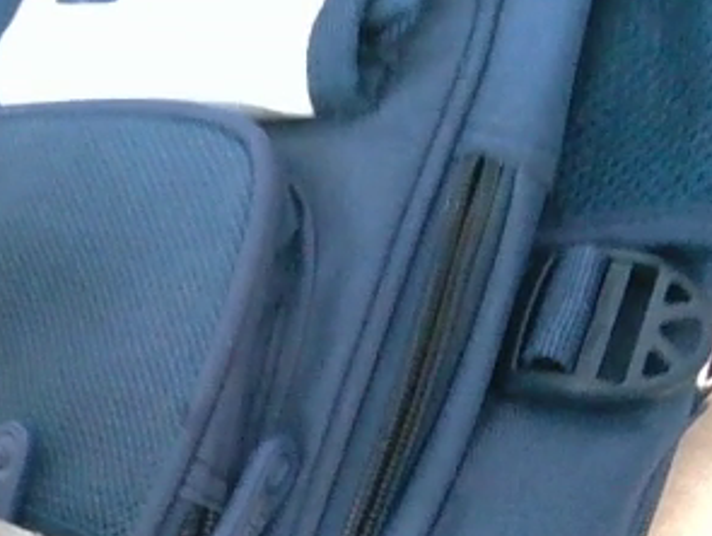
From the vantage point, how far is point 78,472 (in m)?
0.166

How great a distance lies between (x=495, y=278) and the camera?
17.8 cm

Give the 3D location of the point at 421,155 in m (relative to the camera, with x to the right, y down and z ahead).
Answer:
(0.011, -0.020, 0.182)

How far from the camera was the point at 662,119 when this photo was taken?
0.197 meters

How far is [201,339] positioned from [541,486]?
0.072 meters

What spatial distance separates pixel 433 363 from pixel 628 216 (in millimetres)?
50

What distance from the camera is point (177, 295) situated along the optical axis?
0.564 feet

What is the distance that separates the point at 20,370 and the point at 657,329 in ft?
0.402

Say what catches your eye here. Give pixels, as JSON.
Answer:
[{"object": "navy mesh backpack", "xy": [34, 293]}]

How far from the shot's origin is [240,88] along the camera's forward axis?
0.668ft

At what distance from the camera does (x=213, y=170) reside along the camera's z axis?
0.596 ft

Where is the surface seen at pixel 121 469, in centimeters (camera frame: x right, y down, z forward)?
(-4.1, 3.6, 16.1)

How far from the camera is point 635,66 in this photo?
0.669 ft

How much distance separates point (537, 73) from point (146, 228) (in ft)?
0.260

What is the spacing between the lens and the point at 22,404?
0.180 m
